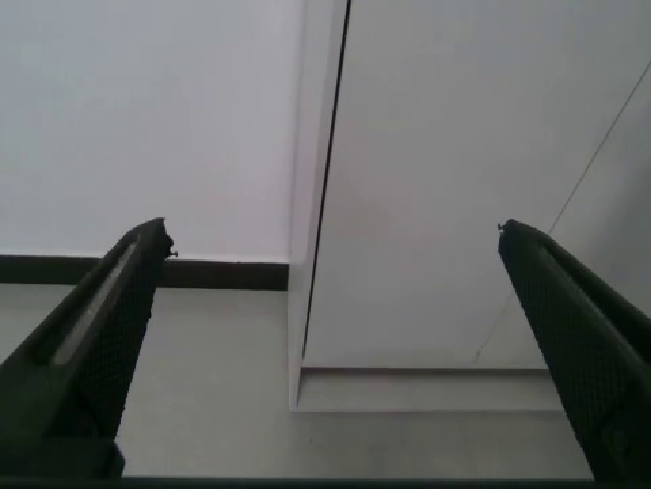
**Question:** How far apart are the spot at (510, 455) and the spot at (556, 444) in real space, point to point? No need to be exact. Use a full sentence.
**Answer:** The segment joining the spot at (510, 455) and the spot at (556, 444) has a length of 74 mm.

**Question:** Between the spot at (418, 53) and the spot at (556, 444), which is at greater depth? Use a full sentence.
**Answer:** Comparing the spot at (418, 53) with the spot at (556, 444), the object at greater depth is the spot at (556, 444).

**Question:** Distance of the spot at (341, 200) relative to the spot at (442, 250)? No need to be exact. Use a full sentence.
**Answer:** The actual distance between the spot at (442, 250) and the spot at (341, 200) is close to 117 mm.

